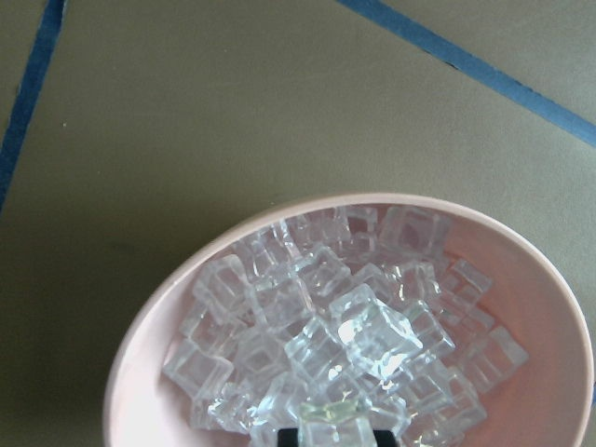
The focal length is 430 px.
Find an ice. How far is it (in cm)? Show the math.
Pixel: (199, 372)
Edge pixels: (174, 354), (221, 387)
Apparent size = √((221 - 174)² + (387 - 354)²) = 57 px
Actual size ≈ 2.9 cm
Depth = focal length × actual size / apparent size = 430 × 2.9 / 57 = 21.9 cm
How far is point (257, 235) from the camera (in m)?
0.190
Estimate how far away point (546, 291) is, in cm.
17.5
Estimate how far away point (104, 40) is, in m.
0.214
